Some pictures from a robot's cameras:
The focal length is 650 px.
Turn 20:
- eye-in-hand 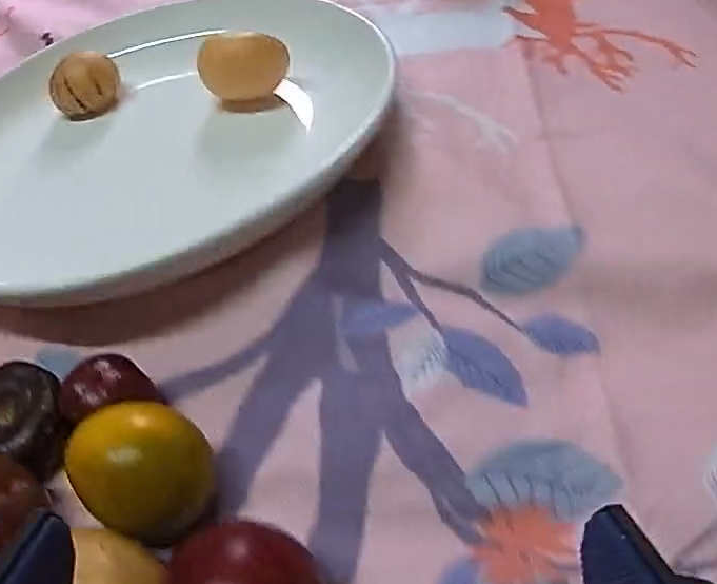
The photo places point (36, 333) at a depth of 236 mm.
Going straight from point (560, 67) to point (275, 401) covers 235 mm.
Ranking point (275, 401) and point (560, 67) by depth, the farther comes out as point (560, 67).
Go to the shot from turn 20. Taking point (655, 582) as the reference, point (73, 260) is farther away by 177 mm.
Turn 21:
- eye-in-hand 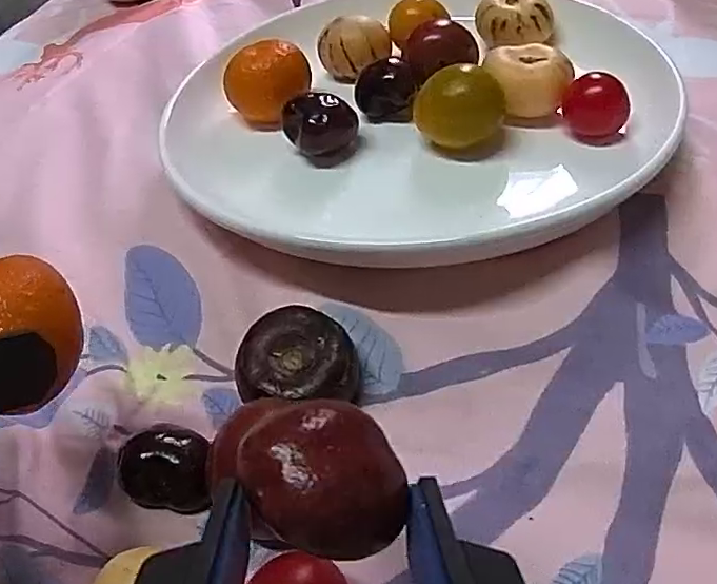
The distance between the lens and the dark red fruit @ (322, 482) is 109 mm.
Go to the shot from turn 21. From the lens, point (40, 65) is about 520 mm away.
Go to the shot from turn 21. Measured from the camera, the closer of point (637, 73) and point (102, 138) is point (637, 73).
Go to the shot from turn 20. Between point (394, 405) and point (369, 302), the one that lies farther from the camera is point (369, 302).
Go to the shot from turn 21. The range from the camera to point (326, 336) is 213 mm.
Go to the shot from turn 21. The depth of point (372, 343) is 231 mm.
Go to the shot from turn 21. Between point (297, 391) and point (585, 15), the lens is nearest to point (297, 391).
